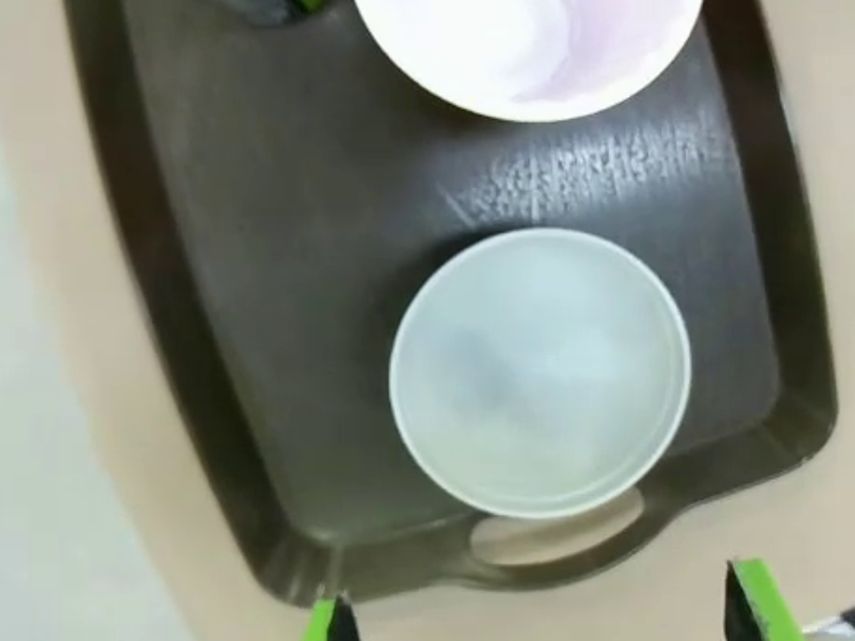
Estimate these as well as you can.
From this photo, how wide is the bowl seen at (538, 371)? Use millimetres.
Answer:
113 mm
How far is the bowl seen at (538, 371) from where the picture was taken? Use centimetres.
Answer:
28 cm
